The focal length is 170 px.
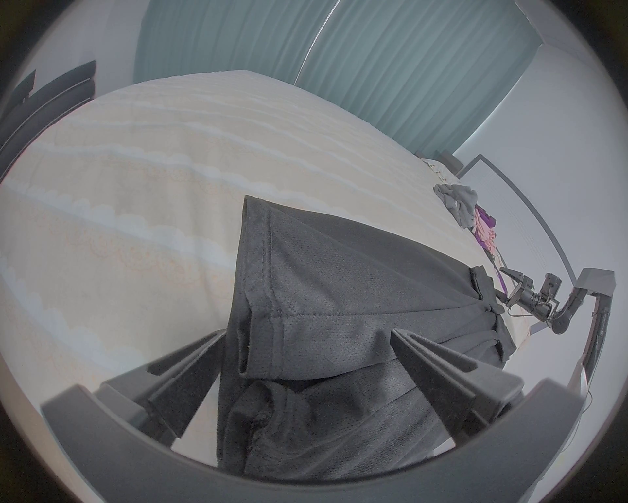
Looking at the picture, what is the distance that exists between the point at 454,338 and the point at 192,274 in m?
0.271

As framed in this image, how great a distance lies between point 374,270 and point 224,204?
0.136 metres

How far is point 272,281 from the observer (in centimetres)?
10.9

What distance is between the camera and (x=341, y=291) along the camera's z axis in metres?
0.122

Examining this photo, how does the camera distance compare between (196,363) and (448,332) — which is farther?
(448,332)

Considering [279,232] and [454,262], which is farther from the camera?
[454,262]

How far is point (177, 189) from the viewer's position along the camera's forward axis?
104 millimetres

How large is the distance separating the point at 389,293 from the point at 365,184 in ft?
0.603

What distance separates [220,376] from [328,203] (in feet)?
0.569

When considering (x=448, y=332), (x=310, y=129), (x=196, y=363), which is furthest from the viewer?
(x=310, y=129)

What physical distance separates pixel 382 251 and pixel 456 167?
1.900 meters

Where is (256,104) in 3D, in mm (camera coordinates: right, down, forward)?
(-121, -313, 281)

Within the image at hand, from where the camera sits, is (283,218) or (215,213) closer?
(215,213)

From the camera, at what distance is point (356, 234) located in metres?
0.172

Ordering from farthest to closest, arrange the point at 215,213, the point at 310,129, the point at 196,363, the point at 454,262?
the point at 310,129 → the point at 454,262 → the point at 215,213 → the point at 196,363

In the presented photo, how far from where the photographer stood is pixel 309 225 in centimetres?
14.8

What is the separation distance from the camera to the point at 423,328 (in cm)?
13.8

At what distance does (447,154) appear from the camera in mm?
1341

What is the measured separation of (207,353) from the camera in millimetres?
66

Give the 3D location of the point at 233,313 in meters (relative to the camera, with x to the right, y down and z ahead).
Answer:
(-0.045, 0.035, 0.087)

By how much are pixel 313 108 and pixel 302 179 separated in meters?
0.506

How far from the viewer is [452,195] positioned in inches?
21.52

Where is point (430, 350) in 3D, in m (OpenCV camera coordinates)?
(0.058, 0.049, 0.067)
